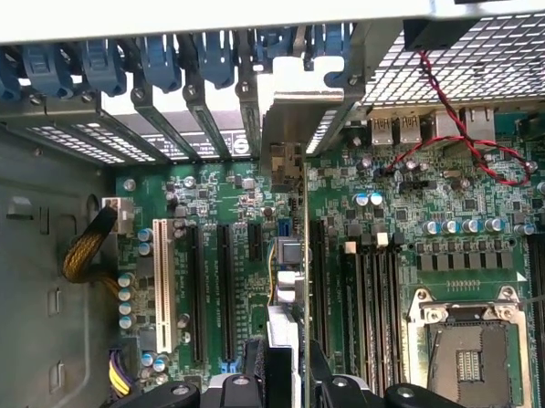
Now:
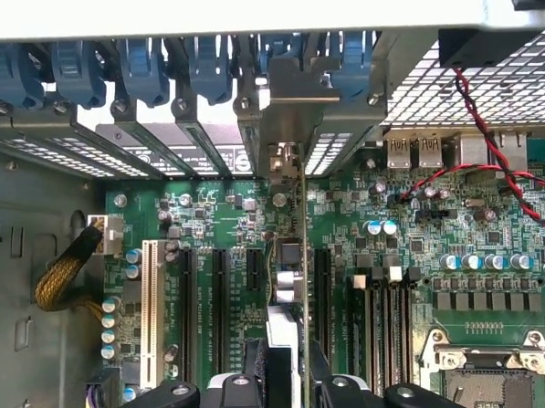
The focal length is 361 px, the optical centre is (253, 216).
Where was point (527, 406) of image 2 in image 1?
[501, 352]
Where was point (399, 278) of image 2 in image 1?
[385, 243]
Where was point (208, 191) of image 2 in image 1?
[210, 173]
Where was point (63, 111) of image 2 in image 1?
[89, 100]
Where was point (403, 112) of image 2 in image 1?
[382, 93]
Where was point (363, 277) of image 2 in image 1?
[354, 243]
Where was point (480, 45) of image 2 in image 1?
[434, 31]
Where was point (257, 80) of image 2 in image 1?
[255, 67]
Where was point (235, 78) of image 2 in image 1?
[236, 66]
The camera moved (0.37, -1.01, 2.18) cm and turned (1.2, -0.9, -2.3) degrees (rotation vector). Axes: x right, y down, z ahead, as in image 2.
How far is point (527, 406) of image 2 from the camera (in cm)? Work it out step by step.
In image 1: (501, 352)
Lens distortion: small
With the camera's turn undone = (501, 352) rotated by (-1.2, 0.9, 2.3) degrees = (506, 372)
Parallax in y = 372 - 406 = -34 px
Pixels from centre = 372 - 216 = 156 px
Depth = (focal length * move down - pixels from centre * move ahead) / parallax = (361 * (-1.01) - 156 * 2.18) / (-34) = (-364.61 - 340.08) / (-34) = -704.69 / (-34) = 20.7 cm
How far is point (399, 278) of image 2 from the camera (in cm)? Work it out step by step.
In image 1: (385, 243)
Lens distortion: small
With the camera's turn undone = (385, 243) rotated by (-1.2, 0.9, 2.3) degrees = (390, 256)
Parallax in y = 256 - 278 = -22 px
Pixels from centre = 256 - 216 = 40 px
Depth = (focal length * move down - pixels from centre * move ahead) / parallax = (361 * (-1.01) - 40 * 2.18) / (-22) = (-364.61 - 87.2) / (-22) = -451.81 / (-22) = 20.5 cm
